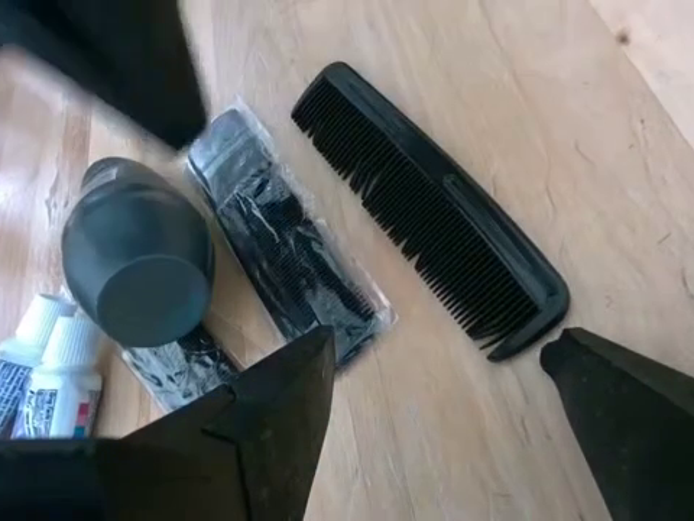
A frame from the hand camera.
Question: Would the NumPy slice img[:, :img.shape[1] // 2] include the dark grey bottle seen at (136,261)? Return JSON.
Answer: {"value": "yes"}

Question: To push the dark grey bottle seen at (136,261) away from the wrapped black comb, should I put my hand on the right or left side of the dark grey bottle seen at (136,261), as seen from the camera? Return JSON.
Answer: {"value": "right"}

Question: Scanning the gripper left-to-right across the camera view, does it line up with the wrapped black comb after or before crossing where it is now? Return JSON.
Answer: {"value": "before"}

